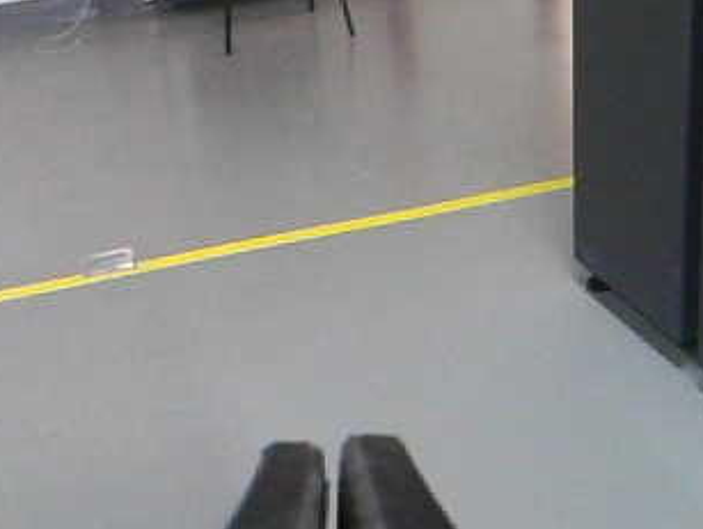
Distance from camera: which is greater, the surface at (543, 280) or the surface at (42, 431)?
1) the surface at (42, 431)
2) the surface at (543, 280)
2)
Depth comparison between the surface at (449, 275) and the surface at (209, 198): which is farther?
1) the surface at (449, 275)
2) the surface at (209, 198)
2)
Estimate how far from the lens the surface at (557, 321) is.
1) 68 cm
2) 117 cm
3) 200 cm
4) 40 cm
3)
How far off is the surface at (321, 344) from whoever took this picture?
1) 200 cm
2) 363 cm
1)
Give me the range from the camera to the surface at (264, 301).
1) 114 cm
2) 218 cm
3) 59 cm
2)
